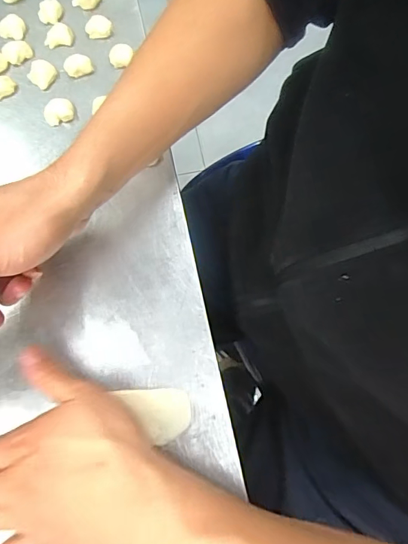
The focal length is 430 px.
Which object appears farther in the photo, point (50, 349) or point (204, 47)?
point (50, 349)

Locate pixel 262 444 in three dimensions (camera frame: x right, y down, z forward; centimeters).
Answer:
(5.9, 17.5, 51.7)

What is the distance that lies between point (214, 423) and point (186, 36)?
0.979ft

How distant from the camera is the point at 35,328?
0.378m

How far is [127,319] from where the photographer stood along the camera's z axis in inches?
15.17

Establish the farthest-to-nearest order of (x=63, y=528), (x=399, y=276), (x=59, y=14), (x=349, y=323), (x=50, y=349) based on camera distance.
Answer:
1. (x=59, y=14)
2. (x=50, y=349)
3. (x=63, y=528)
4. (x=349, y=323)
5. (x=399, y=276)

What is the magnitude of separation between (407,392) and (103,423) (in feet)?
0.637

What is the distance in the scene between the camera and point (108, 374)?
1.242 ft

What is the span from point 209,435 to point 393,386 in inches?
6.20

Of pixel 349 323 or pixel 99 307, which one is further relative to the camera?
pixel 99 307

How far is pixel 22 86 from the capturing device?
0.416m

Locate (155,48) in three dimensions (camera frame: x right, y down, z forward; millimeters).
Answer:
(-35, -166, 294)

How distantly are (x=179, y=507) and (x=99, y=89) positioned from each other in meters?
0.362

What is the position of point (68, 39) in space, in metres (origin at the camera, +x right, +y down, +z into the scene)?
(-0.148, -0.253, 0.422)

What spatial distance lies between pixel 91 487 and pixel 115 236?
193mm

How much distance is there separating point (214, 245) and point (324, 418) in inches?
8.44

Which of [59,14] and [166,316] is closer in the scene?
[166,316]

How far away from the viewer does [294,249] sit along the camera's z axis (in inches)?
12.39

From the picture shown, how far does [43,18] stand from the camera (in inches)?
16.75

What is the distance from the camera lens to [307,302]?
31.1cm

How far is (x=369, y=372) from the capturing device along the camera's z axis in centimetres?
28.4

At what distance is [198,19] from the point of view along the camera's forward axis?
0.289m

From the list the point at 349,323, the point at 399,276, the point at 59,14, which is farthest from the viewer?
the point at 59,14
